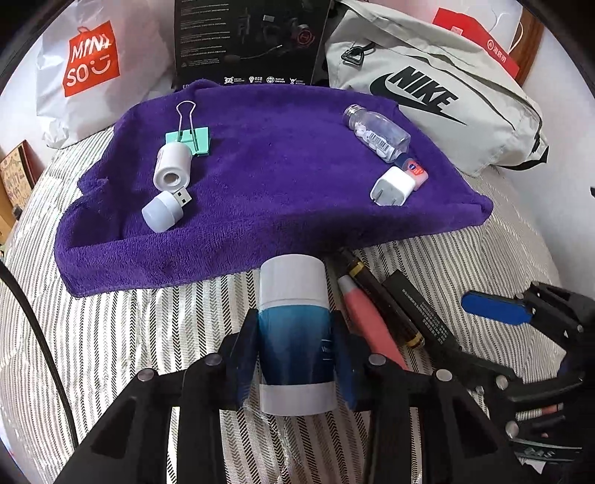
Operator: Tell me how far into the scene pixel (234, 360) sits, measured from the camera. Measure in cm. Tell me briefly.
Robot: The camera sees pixel (234, 360) at a depth of 8.0 centimeters.
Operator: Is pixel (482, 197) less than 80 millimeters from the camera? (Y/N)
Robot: N
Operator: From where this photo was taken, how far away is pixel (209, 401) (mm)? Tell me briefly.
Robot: The z-distance from the camera to pixel (209, 401) is 57 millimeters.
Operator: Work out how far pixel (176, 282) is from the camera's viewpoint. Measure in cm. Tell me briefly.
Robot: Looking through the camera, pixel (176, 282) is about 12.3 centimeters away.
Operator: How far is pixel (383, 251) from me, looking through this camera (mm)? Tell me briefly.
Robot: In this image, the depth of pixel (383, 251) is roughly 162 millimeters.
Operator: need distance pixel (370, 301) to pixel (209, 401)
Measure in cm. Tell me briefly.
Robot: The straight-line distance between pixel (370, 301) and pixel (209, 401) is 10.1 centimeters.
